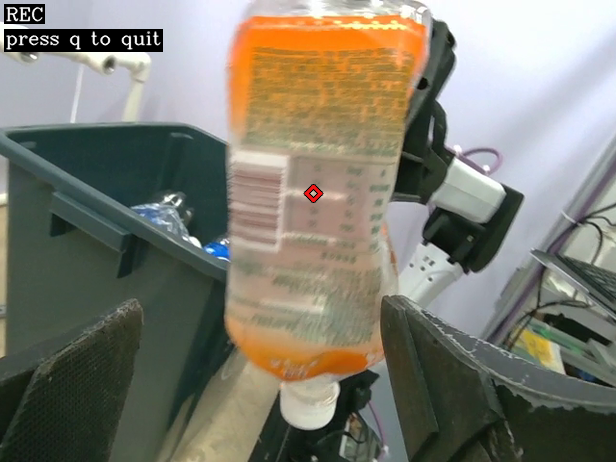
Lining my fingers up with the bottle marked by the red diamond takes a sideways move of 16 millimeters to the right.
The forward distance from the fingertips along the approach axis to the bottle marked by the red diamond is 33 millimeters.
